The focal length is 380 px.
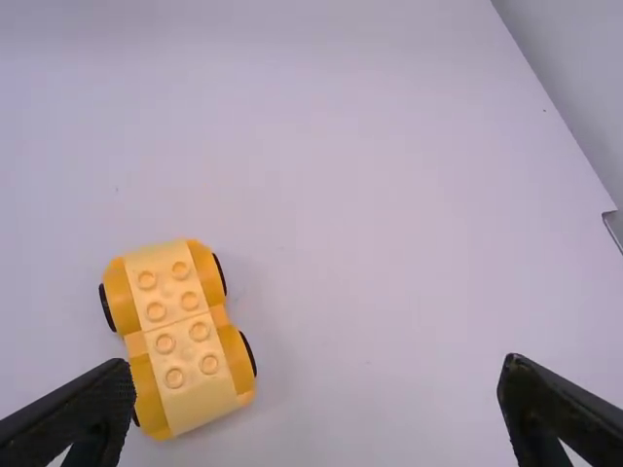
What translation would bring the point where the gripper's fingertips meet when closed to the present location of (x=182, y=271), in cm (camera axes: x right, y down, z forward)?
(-6.5, -1.8, 9.3)

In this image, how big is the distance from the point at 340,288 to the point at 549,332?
0.168m

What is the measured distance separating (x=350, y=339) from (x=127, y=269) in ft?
0.446

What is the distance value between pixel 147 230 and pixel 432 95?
281 millimetres

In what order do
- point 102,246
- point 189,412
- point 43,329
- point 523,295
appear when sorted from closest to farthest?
1. point 189,412
2. point 43,329
3. point 102,246
4. point 523,295

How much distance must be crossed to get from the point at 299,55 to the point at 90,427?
0.324m

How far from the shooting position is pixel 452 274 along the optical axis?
282 mm

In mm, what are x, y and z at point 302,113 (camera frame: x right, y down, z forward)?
(-8, -100, 306)

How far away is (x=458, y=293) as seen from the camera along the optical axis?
0.276 meters

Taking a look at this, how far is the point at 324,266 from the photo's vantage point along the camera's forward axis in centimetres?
25.6

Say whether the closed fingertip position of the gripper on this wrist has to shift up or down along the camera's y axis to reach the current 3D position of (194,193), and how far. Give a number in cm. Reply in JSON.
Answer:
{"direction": "up", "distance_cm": 6.4}

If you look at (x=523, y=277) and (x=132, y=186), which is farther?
(x=523, y=277)

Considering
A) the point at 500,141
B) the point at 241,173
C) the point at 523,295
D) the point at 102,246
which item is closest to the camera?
the point at 102,246

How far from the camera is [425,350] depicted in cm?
25.1

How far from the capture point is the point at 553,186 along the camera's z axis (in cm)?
35.6

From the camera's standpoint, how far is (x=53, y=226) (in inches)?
8.61

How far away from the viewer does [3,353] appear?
188 millimetres

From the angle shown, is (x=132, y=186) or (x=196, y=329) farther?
(x=132, y=186)

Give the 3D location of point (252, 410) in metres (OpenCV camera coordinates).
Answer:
(-0.033, 0.094, 0.209)

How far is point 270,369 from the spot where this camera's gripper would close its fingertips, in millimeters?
134

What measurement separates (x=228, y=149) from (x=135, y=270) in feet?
0.403

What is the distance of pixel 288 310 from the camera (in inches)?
9.32

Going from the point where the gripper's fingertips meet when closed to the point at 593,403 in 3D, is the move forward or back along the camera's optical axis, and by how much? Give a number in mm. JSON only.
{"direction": "back", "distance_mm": 28}

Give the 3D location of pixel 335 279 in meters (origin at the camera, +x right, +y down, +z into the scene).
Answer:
(0.015, 0.028, 0.254)

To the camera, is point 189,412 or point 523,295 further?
point 523,295

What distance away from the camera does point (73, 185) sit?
23.2 centimetres

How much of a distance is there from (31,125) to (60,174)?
0.041m
